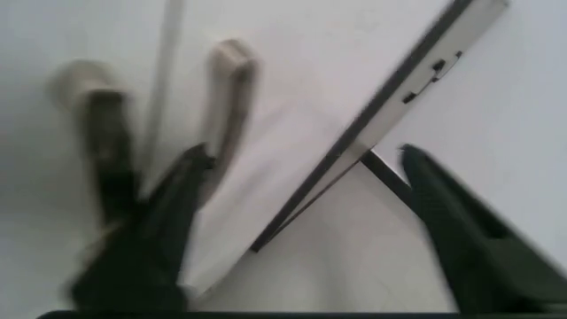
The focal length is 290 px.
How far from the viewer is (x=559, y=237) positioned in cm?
101.9

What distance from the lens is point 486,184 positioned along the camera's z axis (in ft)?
3.42
